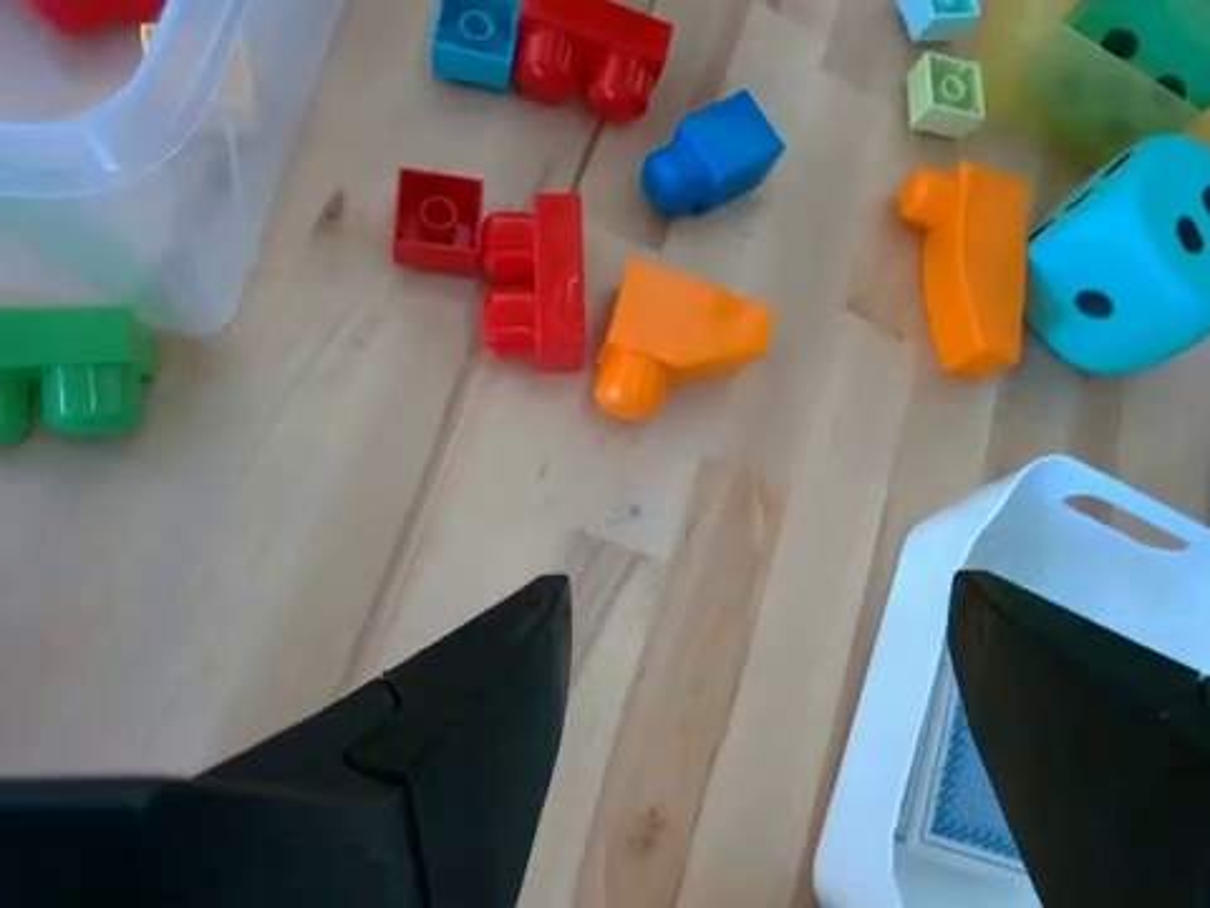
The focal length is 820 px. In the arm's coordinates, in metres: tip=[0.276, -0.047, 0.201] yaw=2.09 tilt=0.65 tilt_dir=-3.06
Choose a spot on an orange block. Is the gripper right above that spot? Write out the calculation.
Orange block: pixel (679, 334)
Going straight down, the gripper lands at: (546, 638)
Error right in the picture: about 0.043 m
Error up in the picture: about 0.116 m
Picture right, in the arm's axes = (cos(yaw), sin(yaw)) = (cos(2.09), sin(2.09)) = (-0.496, 0.868)
Picture up, in the arm's axes = (-sin(yaw), cos(yaw)) = (-0.868, -0.496)
Move = error right * picture right + error up * picture up = 0.043 * (-0.496, 0.868) + 0.116 * (-0.868, -0.496) = (-0.122, -0.020) m
Goal = tip + move = (0.276, -0.047) + (-0.122, -0.020) = (0.154, -0.067) m
Length of the move = sqrt((-0.122)^2 + (-0.020)^2) = 0.124 m
Lined up (within 0.02 m)? 0.124 >= 0.02, so no
